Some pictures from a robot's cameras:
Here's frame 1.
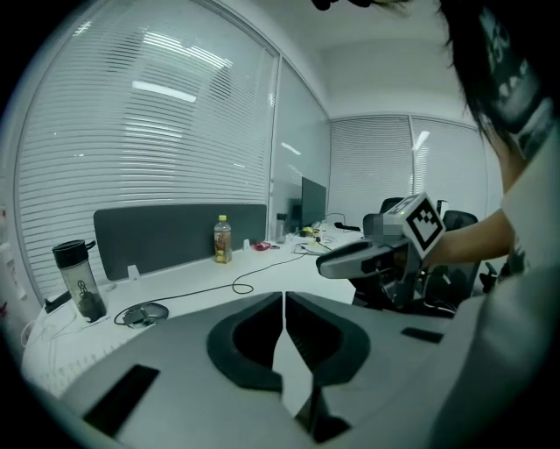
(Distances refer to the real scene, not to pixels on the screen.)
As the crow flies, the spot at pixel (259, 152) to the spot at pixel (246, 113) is 25.4 centimetres.
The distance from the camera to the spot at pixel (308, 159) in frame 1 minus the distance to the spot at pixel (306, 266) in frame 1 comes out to 67.8 centimetres.
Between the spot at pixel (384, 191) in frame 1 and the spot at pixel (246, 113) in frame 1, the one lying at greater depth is the spot at pixel (384, 191) in frame 1.
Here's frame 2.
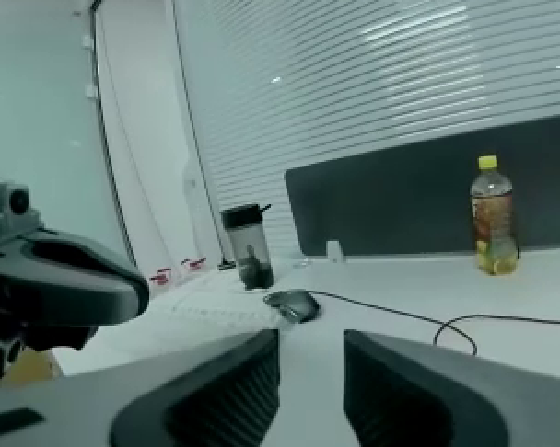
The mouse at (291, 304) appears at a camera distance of 47.2 centimetres.
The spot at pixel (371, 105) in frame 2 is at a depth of 57.8 centimetres.
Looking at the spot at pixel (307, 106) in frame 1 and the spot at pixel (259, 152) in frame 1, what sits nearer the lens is the spot at pixel (259, 152) in frame 1.
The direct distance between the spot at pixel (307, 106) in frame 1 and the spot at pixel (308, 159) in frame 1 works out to 64.0 centimetres.
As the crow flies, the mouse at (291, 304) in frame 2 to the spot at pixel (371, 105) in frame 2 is 46.4 centimetres.
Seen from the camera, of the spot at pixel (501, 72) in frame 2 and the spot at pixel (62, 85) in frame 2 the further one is the spot at pixel (62, 85) in frame 2.
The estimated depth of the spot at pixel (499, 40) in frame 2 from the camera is 37.2 centimetres.
